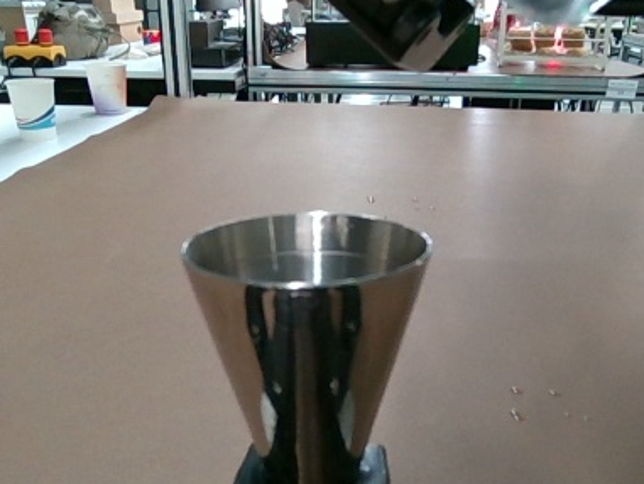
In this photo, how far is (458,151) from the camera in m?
0.894

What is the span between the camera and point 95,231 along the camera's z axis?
1.979 feet

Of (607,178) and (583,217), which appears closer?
(583,217)

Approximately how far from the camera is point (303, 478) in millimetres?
139

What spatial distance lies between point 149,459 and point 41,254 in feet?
0.982

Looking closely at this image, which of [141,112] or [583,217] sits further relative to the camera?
[141,112]

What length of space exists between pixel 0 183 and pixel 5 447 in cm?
50.4

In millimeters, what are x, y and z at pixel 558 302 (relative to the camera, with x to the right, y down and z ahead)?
(169, 43, 459)

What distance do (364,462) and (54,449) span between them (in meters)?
0.216

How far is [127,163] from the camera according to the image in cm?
84.1

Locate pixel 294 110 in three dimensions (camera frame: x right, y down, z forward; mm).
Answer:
(-48, -237, 1197)

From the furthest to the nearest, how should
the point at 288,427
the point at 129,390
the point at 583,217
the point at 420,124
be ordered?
the point at 420,124, the point at 583,217, the point at 129,390, the point at 288,427

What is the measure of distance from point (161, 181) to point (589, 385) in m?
0.538

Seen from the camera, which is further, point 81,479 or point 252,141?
point 252,141

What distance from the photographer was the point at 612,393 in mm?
350

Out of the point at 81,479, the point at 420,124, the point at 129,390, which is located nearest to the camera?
the point at 81,479

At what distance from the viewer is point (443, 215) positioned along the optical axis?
25.26 inches

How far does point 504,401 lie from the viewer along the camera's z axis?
0.345 metres

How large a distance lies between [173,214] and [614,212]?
1.451 ft

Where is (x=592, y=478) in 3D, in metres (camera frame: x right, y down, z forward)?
(0.123, 0.107, 0.288)

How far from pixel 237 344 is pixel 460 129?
0.977m

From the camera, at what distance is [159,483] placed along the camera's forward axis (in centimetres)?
29.0

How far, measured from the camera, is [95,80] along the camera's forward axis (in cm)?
119.7
